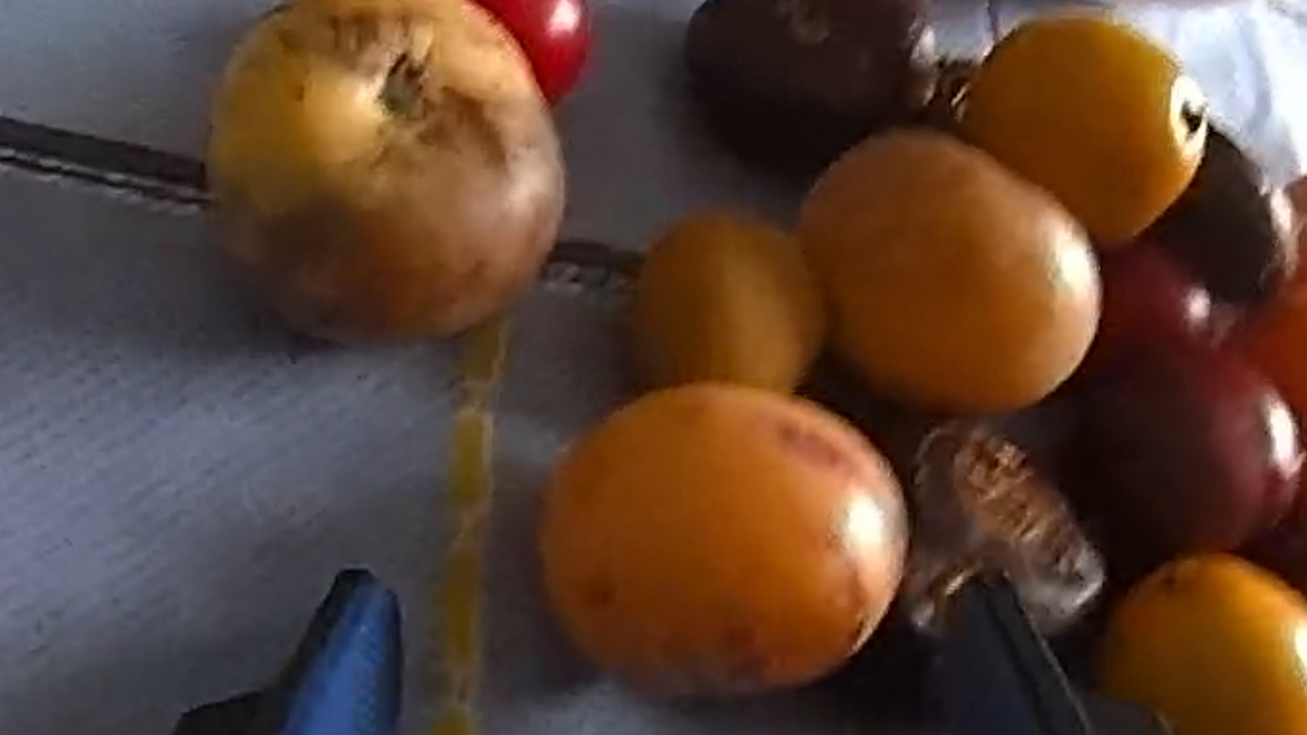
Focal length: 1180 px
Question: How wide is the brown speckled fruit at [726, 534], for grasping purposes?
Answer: About 4.0 cm

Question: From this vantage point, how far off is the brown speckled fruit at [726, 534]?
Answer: About 11.9 cm

